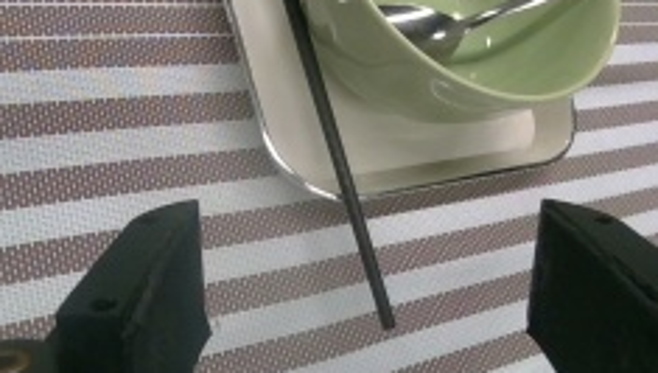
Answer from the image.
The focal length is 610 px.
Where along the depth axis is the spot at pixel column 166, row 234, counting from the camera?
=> About 0.089 m.
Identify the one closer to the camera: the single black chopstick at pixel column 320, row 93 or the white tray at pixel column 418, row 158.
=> The single black chopstick.
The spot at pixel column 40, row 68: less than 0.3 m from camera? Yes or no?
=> Yes.
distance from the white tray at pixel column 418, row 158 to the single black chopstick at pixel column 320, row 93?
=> About 0.057 m.
